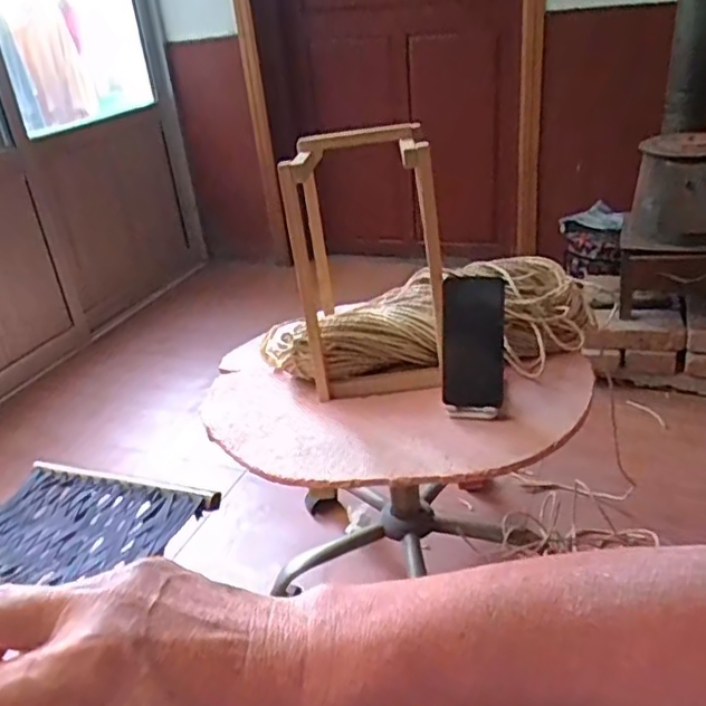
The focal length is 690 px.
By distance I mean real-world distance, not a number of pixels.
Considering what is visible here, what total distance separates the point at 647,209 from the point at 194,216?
4.810ft

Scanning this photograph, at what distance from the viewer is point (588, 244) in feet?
6.033

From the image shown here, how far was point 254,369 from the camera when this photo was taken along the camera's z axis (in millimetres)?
1049

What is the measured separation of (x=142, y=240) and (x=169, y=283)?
0.586ft

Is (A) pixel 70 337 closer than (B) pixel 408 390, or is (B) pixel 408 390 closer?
(B) pixel 408 390

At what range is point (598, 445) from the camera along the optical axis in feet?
4.678

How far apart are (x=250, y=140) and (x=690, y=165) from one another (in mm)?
1236

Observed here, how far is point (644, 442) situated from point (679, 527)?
242mm

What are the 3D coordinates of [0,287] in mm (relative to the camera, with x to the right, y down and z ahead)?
(-888, -165, 1726)

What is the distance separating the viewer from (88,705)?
0.266 metres

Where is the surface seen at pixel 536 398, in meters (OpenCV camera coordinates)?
(0.237, 0.058, 0.882)

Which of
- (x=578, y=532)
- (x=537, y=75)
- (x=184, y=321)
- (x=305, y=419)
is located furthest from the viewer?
(x=184, y=321)

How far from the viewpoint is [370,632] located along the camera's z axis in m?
0.301

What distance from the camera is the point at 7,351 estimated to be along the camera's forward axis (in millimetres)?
1754

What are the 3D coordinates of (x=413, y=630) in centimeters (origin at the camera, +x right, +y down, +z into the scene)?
(2.7, 12.2, 30.0)

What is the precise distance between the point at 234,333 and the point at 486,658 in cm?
168.6

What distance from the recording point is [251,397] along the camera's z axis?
0.987 meters

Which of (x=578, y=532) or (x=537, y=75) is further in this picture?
(x=537, y=75)

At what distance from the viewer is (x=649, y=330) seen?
1.538 metres

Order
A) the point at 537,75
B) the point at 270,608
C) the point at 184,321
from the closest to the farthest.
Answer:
the point at 270,608 → the point at 537,75 → the point at 184,321

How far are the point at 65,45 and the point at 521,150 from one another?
1334 millimetres

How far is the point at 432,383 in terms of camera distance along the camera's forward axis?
3.066 feet

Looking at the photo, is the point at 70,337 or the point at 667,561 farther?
the point at 70,337
